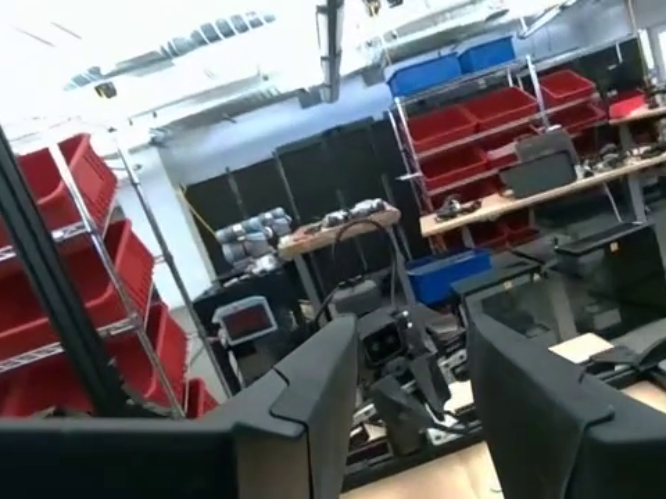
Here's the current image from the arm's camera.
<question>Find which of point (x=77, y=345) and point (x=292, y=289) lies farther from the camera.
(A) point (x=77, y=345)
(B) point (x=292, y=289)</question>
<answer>(B) point (x=292, y=289)</answer>
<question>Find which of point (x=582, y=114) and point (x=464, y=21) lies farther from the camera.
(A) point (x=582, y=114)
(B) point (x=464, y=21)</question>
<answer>(B) point (x=464, y=21)</answer>
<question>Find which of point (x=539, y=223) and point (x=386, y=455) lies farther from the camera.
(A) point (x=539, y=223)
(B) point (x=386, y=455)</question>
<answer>(A) point (x=539, y=223)</answer>
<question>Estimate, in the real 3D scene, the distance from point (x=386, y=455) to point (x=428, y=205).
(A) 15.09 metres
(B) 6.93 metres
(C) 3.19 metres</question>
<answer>(C) 3.19 metres</answer>
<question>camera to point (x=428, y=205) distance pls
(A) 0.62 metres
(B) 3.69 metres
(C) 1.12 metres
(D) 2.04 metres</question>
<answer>(B) 3.69 metres</answer>
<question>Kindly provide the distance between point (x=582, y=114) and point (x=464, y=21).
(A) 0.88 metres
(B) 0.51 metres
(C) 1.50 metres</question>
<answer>(C) 1.50 metres</answer>
